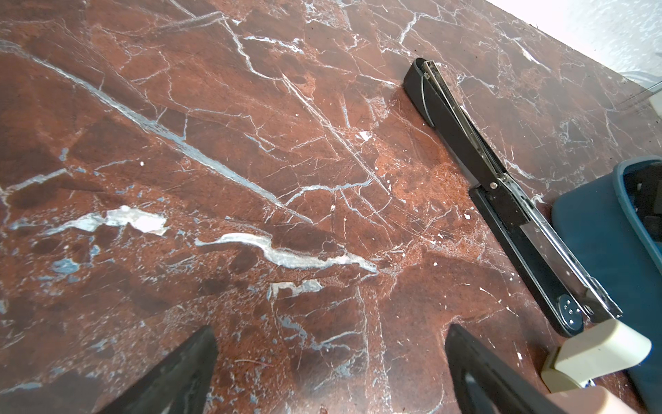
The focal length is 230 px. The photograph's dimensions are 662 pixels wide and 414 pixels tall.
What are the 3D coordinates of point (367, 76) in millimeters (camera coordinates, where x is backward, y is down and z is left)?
(-251, -131, -40)

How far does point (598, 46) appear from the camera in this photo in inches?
20.01

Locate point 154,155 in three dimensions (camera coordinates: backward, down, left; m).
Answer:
(-0.157, -0.031, 0.118)

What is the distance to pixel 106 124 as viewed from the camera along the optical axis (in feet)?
0.50

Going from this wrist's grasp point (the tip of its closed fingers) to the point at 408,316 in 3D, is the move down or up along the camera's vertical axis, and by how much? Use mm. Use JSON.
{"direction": "down", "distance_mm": 27}

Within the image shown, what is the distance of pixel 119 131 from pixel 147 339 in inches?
4.91

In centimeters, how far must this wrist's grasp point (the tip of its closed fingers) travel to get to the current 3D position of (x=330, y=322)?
6.6

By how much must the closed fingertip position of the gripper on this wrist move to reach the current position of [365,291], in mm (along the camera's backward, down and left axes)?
(-77, 8, -27)

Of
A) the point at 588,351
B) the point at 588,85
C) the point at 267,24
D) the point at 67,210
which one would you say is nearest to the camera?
the point at 67,210

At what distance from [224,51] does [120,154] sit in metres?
0.12

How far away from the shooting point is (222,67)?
19.7 cm

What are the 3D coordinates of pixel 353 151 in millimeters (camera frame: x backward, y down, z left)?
(-210, -46, -21)

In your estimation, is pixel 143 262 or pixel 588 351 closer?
pixel 143 262

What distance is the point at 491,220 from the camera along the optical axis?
228mm

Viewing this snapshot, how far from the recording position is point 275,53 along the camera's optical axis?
8.70 inches

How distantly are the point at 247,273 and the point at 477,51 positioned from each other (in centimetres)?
42.1

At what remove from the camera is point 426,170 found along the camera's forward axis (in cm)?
23.2

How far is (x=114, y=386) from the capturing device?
11.5cm

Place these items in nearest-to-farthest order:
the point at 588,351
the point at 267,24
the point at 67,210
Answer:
the point at 67,210 → the point at 588,351 → the point at 267,24

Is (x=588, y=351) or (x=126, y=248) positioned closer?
(x=126, y=248)

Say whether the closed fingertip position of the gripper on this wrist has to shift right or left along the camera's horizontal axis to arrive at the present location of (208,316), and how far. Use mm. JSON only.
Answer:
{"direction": "left", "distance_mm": 71}

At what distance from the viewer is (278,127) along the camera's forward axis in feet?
0.64

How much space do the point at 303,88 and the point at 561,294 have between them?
0.30 m

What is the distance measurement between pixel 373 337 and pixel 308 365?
4.8cm

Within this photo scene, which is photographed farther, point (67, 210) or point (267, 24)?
point (267, 24)

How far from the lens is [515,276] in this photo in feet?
0.72

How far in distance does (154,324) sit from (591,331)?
285 millimetres
